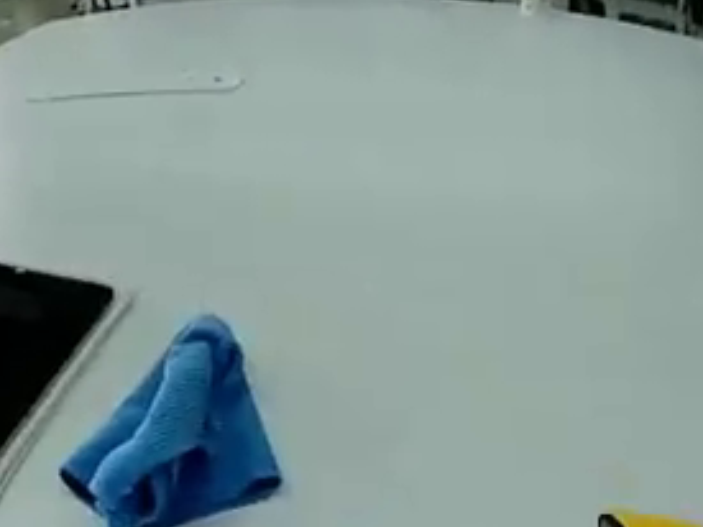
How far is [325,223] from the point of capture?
1.079 ft

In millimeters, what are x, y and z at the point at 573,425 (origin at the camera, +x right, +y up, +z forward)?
(97, -67, 209)

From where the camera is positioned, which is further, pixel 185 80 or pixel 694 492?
pixel 185 80

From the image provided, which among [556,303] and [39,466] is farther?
[556,303]

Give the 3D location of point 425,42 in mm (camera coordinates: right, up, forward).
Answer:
(109, 300, 691)

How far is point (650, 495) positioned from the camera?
0.179 meters

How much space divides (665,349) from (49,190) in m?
0.437

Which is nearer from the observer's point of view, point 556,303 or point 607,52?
point 556,303

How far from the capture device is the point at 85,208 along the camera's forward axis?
352 mm

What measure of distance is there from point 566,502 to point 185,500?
143mm

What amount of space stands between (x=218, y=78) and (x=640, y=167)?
0.455 metres

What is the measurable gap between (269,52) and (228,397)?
0.570m

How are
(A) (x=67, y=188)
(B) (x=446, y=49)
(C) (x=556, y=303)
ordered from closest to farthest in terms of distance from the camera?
(C) (x=556, y=303)
(A) (x=67, y=188)
(B) (x=446, y=49)

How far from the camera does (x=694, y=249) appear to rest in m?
0.311

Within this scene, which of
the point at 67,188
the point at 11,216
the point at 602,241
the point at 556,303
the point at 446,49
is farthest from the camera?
the point at 446,49

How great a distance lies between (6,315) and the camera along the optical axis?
0.252 m

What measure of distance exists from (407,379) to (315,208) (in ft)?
0.490

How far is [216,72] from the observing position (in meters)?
0.598

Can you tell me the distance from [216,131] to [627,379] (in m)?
0.377

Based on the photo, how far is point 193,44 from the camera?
0.730 m

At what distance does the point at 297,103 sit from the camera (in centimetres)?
50.2

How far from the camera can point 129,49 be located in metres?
0.756

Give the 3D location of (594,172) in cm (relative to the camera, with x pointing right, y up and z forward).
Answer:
(19.2, 7.0, 38.9)
